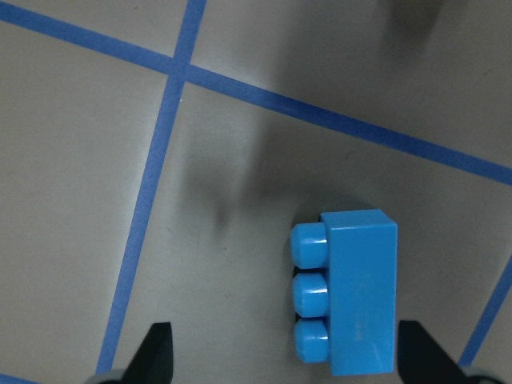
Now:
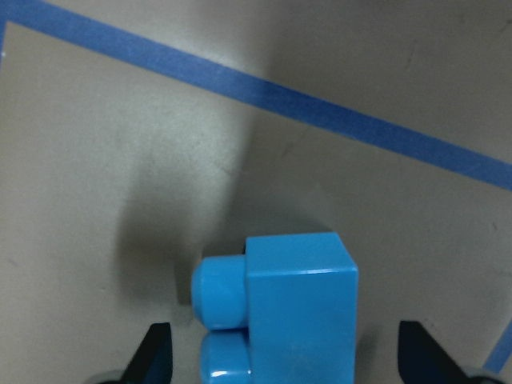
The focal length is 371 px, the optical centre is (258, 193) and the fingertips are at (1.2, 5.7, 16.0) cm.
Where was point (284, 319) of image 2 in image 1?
[351, 257]
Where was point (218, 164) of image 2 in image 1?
[302, 165]
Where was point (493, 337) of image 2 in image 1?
[490, 285]
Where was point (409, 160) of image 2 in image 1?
[426, 161]
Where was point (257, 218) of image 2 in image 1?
[327, 200]
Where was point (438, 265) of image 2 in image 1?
[448, 231]
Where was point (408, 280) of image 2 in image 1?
[429, 242]
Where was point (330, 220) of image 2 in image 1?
[376, 201]
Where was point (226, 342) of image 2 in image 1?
[311, 279]
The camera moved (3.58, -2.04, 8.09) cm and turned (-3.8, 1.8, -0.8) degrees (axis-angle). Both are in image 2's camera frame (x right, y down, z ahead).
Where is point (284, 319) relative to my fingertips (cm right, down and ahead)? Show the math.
Same point in image 1: (351, 257)
Lens distortion: small
Without the rotation = (351, 257) rotated by (3.8, -1.8, 0.8) degrees = (337, 233)
Shift in y = 233 - 319 = -86 px
Pixels from centre = 233 - 193 = 40 px
Depth = (focal length * move down - pixels from centre * move ahead) / shift = (371 * (-2.04) - 40 * 8.09) / (-86) = (-756.84 - 323.6) / (-86) = -1080.44 / (-86) = 12.6 cm
Right of the camera = (x - centre x) * depth / focal length = (284 - 258) * 12.6 / 371 = 0.9 cm
Down from the camera = (y - centre y) * depth / focal length = (319 - 193) * 12.6 / 371 = 4.3 cm
From the fingertips = (right, down, depth) - fingertips = (0.9, 4.3, 12.6) - (1.2, 5.7, 16.0) = (-0.3, -1.4, -3.4) cm
Between the fingers? no
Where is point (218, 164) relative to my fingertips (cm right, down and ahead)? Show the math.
Same point in image 1: (302, 165)
Lens distortion: small
Without the rotation = (302, 165) rotated by (3.8, -1.8, 0.8) degrees = (291, 141)
Shift in x = 291 - 218 = 73 px
Pixels from centre = 291 - 258 = 33 px
Depth = (focal length * move right - pixels from centre * move ahead) / shift = (371 * 3.58 - 33 * 8.09) / 73 = (1328.18 - 266.97) / 73 = 1061.21 / 73 = 14.5 cm
Right of the camera = (x - centre x) * depth / focal length = (218 - 258) * 14.5 / 371 = -1.6 cm
Down from the camera = (y - centre y) * depth / focal length = (164 - 193) * 14.5 / 371 = -1.1 cm
From the fingertips = (right, down, depth) - fingertips = (-1.6, -1.1, 14.5) - (1.2, 5.7, 16.0) = (-2.8, -6.8, -1.5) cm
Between the fingers? no
